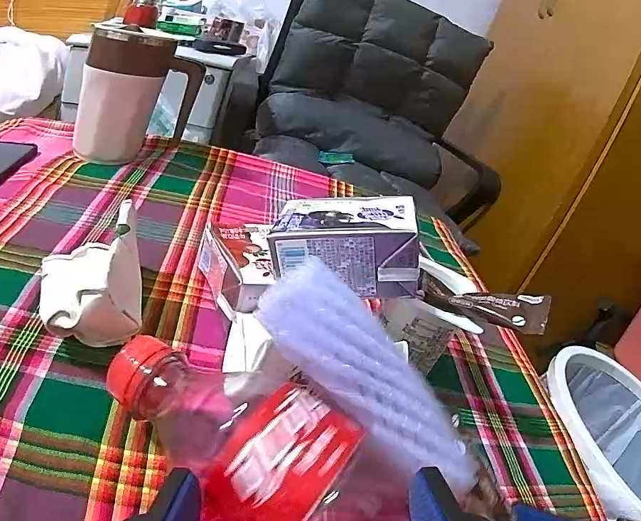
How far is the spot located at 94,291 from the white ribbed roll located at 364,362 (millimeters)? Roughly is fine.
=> 118
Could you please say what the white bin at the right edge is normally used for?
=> Holding rubbish.
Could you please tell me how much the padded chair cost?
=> I'm sorry, but the photo doesn't show what the chair cost.
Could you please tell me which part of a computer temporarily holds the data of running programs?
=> The RAM.
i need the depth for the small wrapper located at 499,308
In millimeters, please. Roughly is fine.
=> 220
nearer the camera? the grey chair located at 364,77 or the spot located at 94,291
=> spot located at 94,291
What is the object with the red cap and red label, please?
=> A plastic drink bottle.
